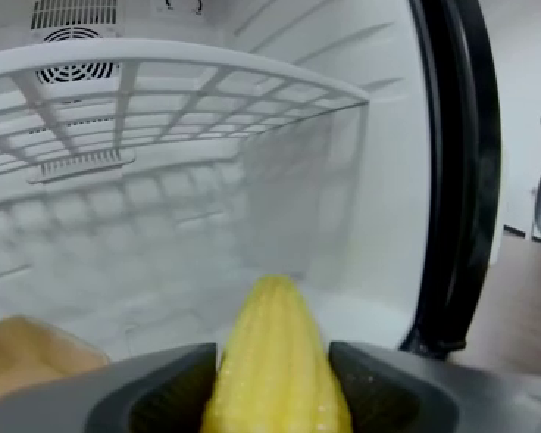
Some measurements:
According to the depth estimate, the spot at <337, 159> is 17.3 centimeters from the camera.
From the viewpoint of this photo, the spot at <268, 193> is 25.0 centimeters away.
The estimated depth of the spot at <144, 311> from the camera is 20.5 centimeters.
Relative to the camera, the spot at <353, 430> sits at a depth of 7.3 centimeters.
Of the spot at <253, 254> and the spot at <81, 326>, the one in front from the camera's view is the spot at <81, 326>.
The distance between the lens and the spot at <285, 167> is 22.0 centimeters.
